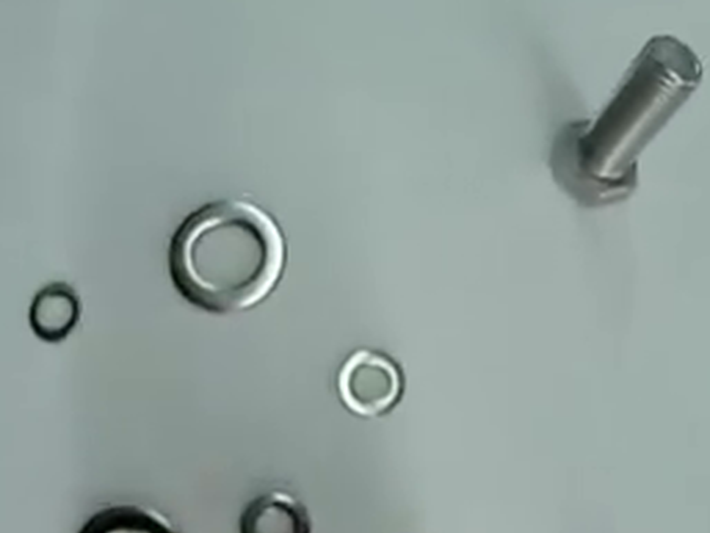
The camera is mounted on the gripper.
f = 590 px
The estimated depth of the surface at (x=294, y=120) from the camera is 19.3 centimetres.
The camera is separated from the surface at (x=98, y=194) by 17.7 centimetres.
Of the surface at (x=542, y=512) and the surface at (x=283, y=6), the camera is farther from the surface at (x=283, y=6).
Seen from the camera, the surface at (x=216, y=318) lies at a depth of 16.6 centimetres.
The surface at (x=680, y=327) has a depth from the camera of 17.9 centimetres.
The surface at (x=598, y=457) appears at a camera distance of 16.1 centimetres.
The distance separating the surface at (x=294, y=120) and the surface at (x=598, y=457) is roughly 14.5 centimetres.
